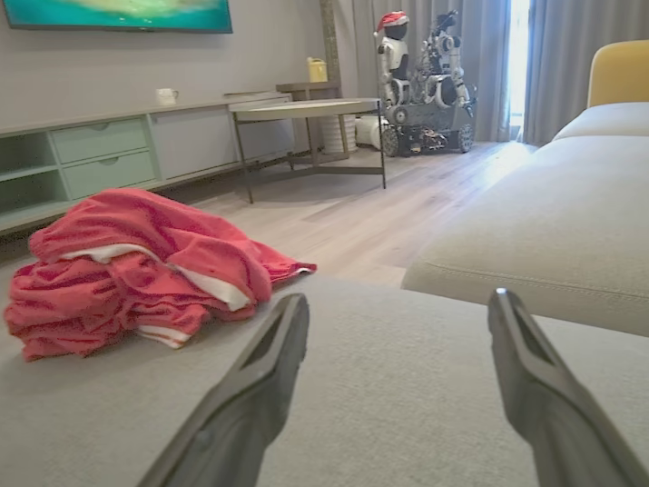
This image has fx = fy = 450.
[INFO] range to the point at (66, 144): 6.6 feet.
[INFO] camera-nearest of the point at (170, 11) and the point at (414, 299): The point at (414, 299).
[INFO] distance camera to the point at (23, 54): 7.0 feet.
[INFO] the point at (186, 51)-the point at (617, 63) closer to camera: The point at (617, 63).
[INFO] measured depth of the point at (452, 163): 9.7 feet.
